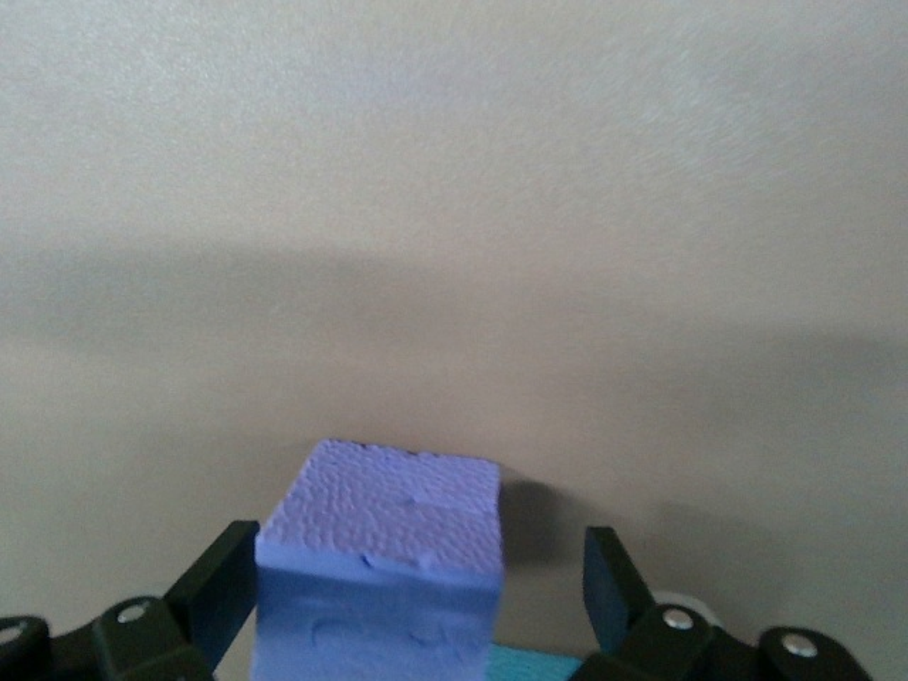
### Compute the lateral displacement of the purple-blue block from the center of the fingertips.
0.007 m left

